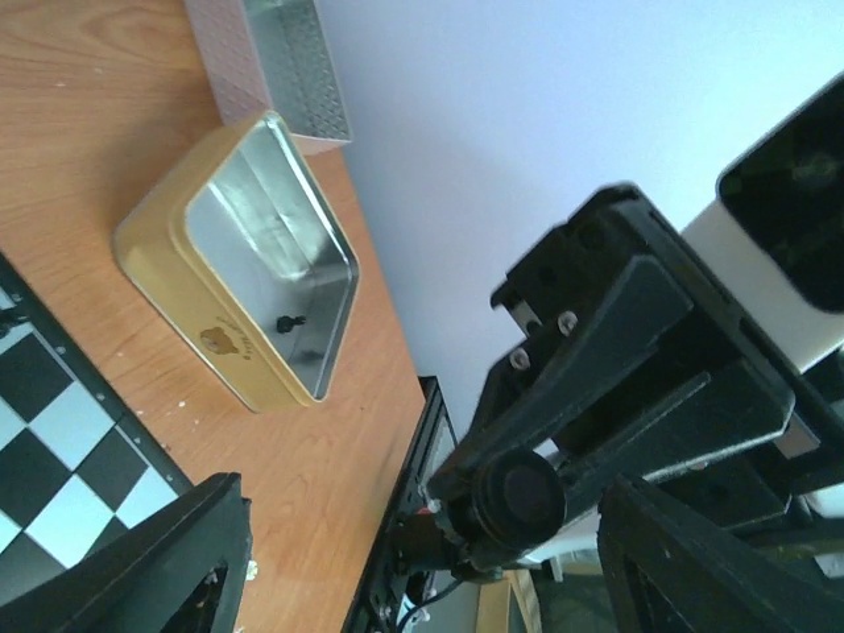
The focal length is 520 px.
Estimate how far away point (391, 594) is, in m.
0.556
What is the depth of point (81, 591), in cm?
5.7
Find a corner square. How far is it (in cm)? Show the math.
Position in the image: (112, 468)
Edge pixels: (94, 449), (131, 487)
Size in pixels = √((131 − 94)² + (487 − 449)²) = 53 px
Real size ≈ 2.9 cm
Distance from the camera = focal length × real size ÷ size in pixels = 520 × 2.9 ÷ 53 = 28.5 cm
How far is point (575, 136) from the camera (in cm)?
67.7
